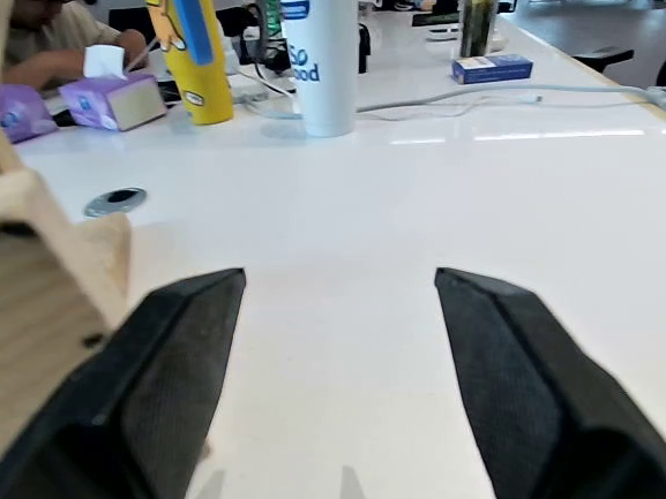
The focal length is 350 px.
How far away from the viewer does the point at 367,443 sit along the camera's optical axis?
15.5 centimetres

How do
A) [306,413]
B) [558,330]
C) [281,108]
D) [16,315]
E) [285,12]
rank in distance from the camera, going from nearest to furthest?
[558,330] → [16,315] → [306,413] → [285,12] → [281,108]

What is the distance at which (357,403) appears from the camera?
17.0 cm

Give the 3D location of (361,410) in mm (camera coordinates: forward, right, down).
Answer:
(167, 14, 79)

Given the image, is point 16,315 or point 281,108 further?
point 281,108

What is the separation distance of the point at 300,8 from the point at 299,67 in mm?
56

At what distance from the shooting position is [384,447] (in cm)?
15.2

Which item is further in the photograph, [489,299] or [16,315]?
[16,315]

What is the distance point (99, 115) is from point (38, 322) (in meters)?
0.575

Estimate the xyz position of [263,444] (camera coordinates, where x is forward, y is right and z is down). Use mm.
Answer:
(157, -32, 90)

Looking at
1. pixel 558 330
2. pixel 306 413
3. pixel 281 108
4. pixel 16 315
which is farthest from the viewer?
pixel 281 108

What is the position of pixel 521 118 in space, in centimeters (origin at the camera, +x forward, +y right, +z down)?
(44.6, 23.2, -16.2)

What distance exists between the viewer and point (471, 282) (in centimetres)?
8.1

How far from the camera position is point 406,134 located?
1.448 ft

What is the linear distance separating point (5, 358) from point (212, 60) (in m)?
0.479

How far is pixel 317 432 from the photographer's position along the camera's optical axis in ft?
0.523

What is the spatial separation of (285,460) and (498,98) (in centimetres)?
53.8

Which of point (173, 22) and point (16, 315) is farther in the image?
point (173, 22)

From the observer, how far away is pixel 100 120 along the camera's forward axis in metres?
0.557

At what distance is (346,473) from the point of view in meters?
0.145

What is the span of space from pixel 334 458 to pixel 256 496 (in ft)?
0.116

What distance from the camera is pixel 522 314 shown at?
0.214 feet

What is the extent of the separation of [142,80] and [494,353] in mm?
662
